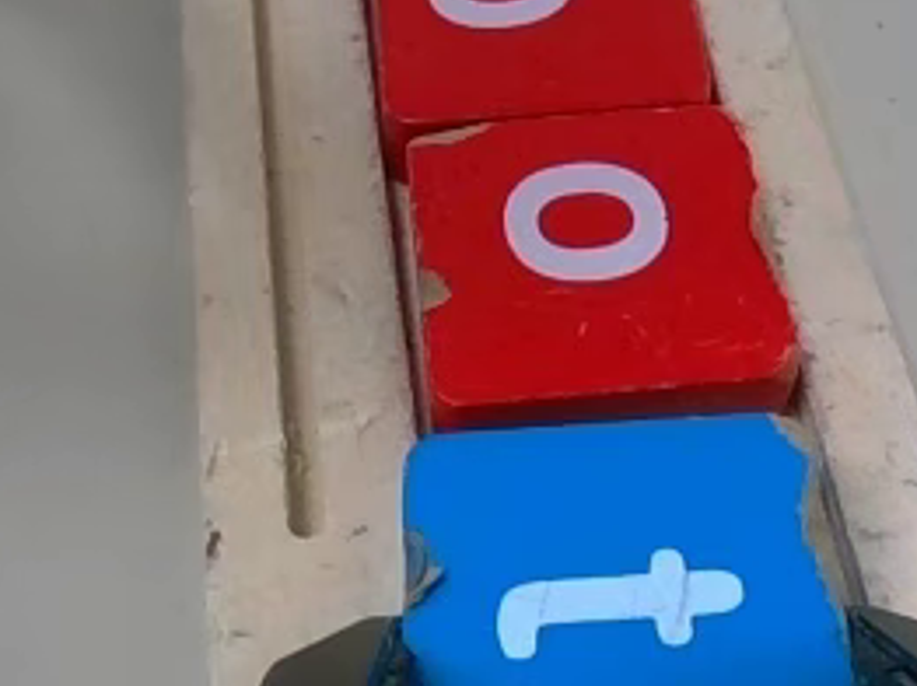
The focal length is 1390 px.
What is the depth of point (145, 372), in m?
0.128
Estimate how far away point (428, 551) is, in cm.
9.9
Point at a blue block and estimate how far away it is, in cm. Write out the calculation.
Pixel: (628, 642)
Edge pixels: (415, 652), (842, 625)
Span in pixels = √((842 − 415)² + (652 − 625)²) = 428 px
Actual span ≈ 2.9 cm
Distance from the camera = focal length × actual span ÷ span in pixels = 1390 × 2.9 ÷ 428 = 9.4 cm
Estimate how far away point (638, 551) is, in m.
0.097
